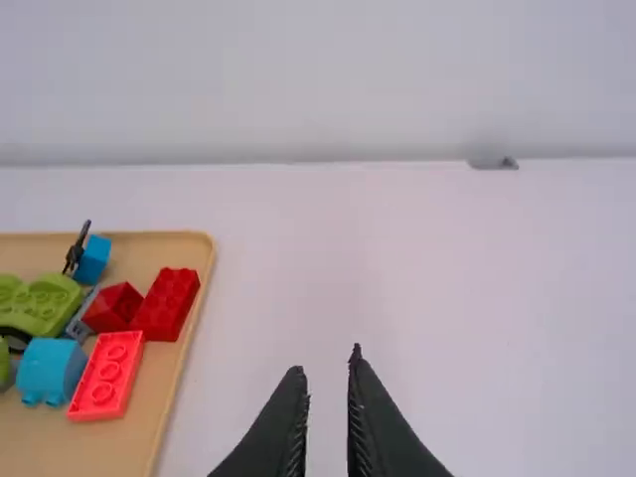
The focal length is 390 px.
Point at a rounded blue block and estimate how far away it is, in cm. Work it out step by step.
Position in the image: (45, 372)
Endpoints: (51, 338), (51, 406)
Span in pixels = 406 - 338 = 68 px
Physical span ~ 4.4 cm
Depth = focal length * physical span / span in pixels = 390 * 4.4 / 68 = 25.2 cm
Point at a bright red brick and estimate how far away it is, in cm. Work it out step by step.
Position in the image: (106, 376)
Endpoints: (93, 420), (121, 332)
Span in pixels = sqrt((121 - 93)**2 + (420 - 332)**2) = 92 px
Physical span ~ 6.3 cm
Depth = focal length * physical span / span in pixels = 390 * 6.3 / 92 = 26.7 cm
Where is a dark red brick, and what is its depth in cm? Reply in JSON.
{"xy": [167, 303], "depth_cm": 30.3}
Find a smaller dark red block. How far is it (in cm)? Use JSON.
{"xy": [112, 305], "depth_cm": 29.0}
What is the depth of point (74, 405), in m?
0.243
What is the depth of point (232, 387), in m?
0.272
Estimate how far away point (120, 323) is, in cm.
29.3
